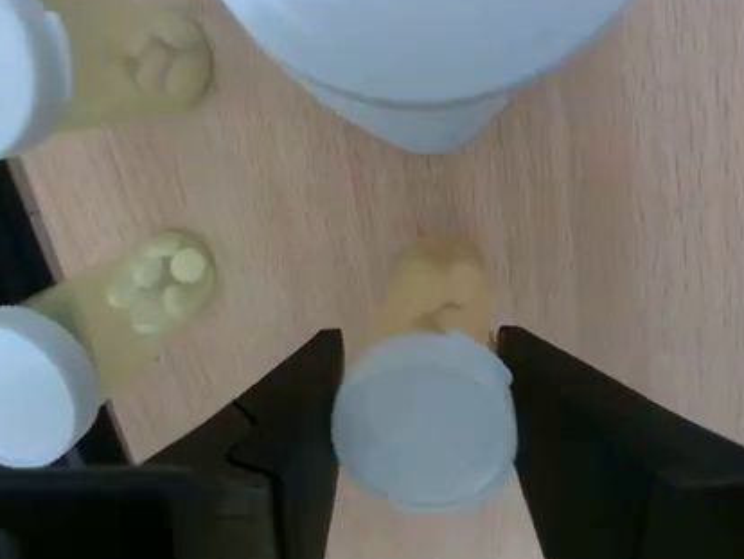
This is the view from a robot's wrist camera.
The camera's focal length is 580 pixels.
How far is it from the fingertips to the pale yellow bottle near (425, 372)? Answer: 3 cm
